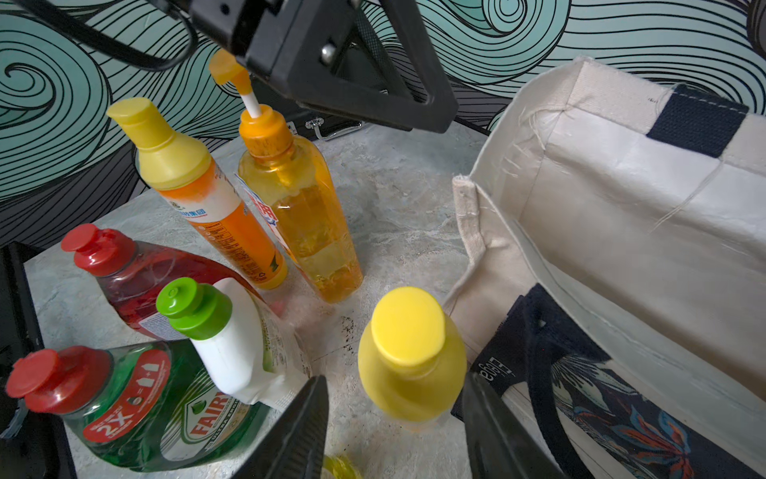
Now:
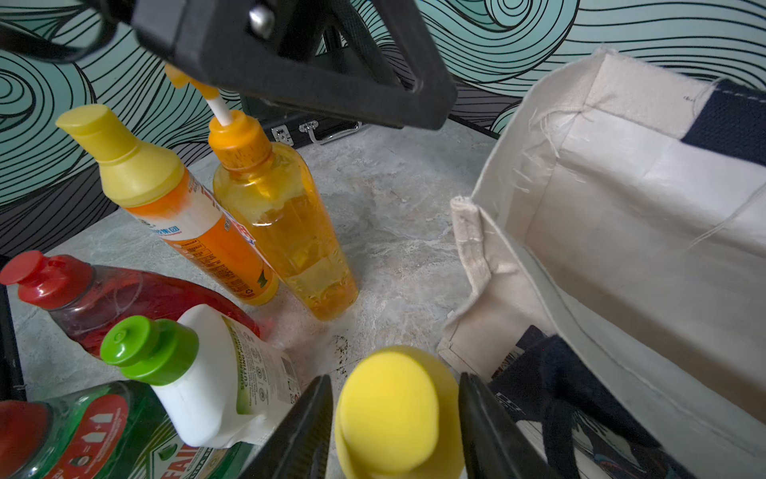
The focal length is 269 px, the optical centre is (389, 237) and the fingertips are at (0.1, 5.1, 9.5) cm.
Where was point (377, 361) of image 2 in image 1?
[398, 292]
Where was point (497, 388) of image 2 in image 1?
[490, 353]
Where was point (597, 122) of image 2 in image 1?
[578, 119]
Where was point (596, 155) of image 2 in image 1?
[577, 148]
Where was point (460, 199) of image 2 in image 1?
[461, 177]
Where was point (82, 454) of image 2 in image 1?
[137, 394]
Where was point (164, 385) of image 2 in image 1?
[204, 339]
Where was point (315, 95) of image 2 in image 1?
[357, 106]
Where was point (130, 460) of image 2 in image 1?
[170, 409]
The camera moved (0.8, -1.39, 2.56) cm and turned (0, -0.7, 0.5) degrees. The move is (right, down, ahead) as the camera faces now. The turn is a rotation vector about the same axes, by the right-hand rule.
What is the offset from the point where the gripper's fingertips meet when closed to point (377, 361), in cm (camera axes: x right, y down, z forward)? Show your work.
Same point in image 1: (398, 292)
Lens distortion: small
With the camera's turn undone = (398, 292) rotated by (0, 0.7, -0.5) degrees = (402, 292)
Parallax in y = 292 - 361 = -69 px
Pixels from centre = 292 - 237 = 55 px
Depth = (focal length * move down - pixels from centre * move ahead) / parallax = (269 * (-1.39) - 55 * 2.56) / (-69) = (-373.91 - 140.8) / (-69) = -514.71 / (-69) = 7.5 cm
Right of the camera: about -0.3 cm
Down from the camera: about 3.2 cm
From the fingertips = (right, down, depth) - fingertips = (-0.3, 3.2, 7.5) - (0.1, 5.1, 9.5) = (-0.4, -1.9, -2.0) cm
Between the fingers? no
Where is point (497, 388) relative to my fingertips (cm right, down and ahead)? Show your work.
Same point in image 1: (490, 353)
Lens distortion: small
With the camera's turn undone = (490, 353) rotated by (0, 0.7, -0.5) degrees = (495, 353)
Parallax in y = 353 - 388 = -35 px
Pixels from centre = 353 - 237 = 116 px
Depth = (focal length * move down - pixels from centre * move ahead) / parallax = (269 * (-1.39) - 116 * 2.56) / (-35) = (-373.91 - 296.96) / (-35) = -670.87 / (-35) = 19.2 cm
Right of the camera: about 7.7 cm
Down from the camera: about 10.1 cm
From the fingertips = (right, down, depth) - fingertips = (7.7, 10.1, 19.2) - (0.1, 5.1, 9.5) = (7.6, 5.0, 9.7) cm
Between the fingers? no
